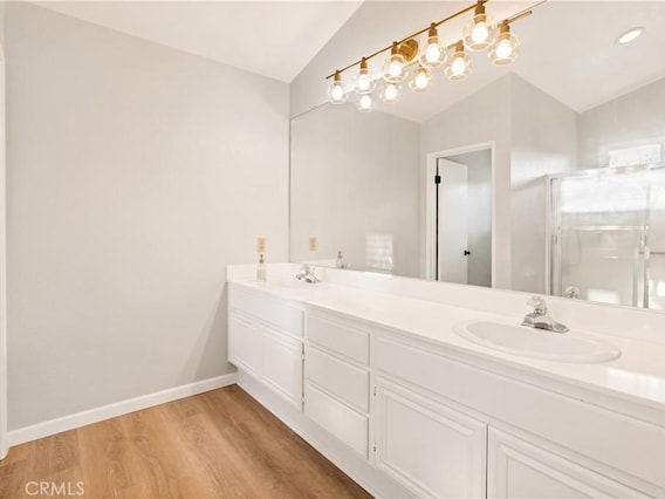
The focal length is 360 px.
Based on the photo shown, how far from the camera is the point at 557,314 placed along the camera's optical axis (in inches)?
56.4

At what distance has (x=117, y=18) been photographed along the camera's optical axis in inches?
83.9

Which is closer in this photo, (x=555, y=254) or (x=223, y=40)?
(x=555, y=254)

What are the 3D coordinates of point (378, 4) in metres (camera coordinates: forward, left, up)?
(2.21, -0.28, 1.50)

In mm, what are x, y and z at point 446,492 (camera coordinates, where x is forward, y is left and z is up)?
(1227, -388, -826)

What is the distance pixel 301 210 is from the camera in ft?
9.56

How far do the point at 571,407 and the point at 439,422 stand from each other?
17.5 inches

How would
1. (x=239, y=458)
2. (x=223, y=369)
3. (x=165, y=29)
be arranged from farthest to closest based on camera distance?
(x=223, y=369), (x=165, y=29), (x=239, y=458)

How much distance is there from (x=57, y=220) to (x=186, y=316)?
97 cm

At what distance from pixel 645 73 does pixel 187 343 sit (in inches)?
109

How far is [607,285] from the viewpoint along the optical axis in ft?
4.38

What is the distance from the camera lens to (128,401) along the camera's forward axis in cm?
230

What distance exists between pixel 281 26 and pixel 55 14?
130cm

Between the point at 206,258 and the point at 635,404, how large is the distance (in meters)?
2.40

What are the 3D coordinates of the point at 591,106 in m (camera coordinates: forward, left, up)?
(1.34, -0.96, 0.53)

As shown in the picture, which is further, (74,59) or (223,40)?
(223,40)

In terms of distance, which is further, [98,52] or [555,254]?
[98,52]

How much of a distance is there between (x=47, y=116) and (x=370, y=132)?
187 centimetres

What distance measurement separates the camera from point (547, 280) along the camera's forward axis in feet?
4.84

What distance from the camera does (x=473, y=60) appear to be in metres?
1.72

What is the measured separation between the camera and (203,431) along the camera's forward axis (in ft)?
6.89

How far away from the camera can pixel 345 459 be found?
5.80 ft

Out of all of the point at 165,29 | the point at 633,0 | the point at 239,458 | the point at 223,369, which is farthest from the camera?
the point at 223,369
